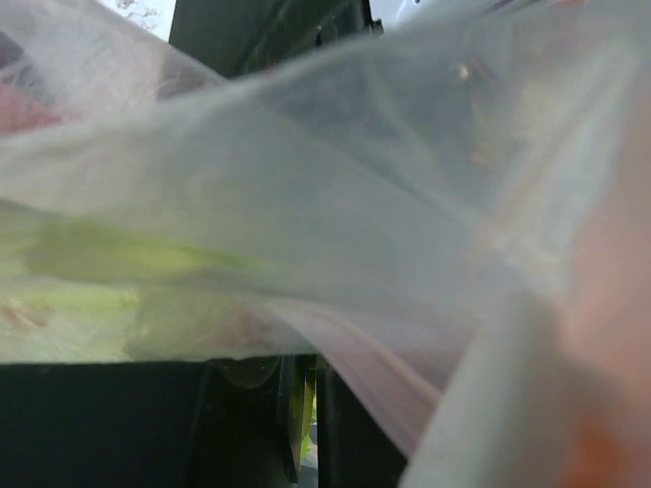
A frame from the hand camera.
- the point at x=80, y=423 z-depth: 3cm.
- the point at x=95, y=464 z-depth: 3cm.
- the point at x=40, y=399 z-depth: 3cm.
